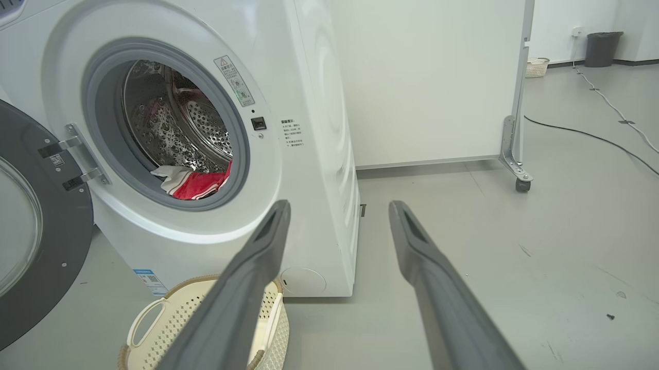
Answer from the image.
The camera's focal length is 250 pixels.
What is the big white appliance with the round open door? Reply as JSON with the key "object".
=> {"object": "washing machine"}
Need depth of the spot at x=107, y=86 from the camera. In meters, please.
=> ~0.462 meters.
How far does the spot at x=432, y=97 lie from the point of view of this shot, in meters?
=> ~0.921 meters.
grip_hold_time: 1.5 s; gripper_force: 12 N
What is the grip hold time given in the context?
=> The grip hold time is 1.5 s.
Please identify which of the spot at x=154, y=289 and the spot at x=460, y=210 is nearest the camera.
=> The spot at x=154, y=289.
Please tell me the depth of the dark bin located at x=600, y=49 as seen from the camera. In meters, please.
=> ~2.128 meters.
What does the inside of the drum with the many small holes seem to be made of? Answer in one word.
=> Metal
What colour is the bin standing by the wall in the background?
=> Dark grey
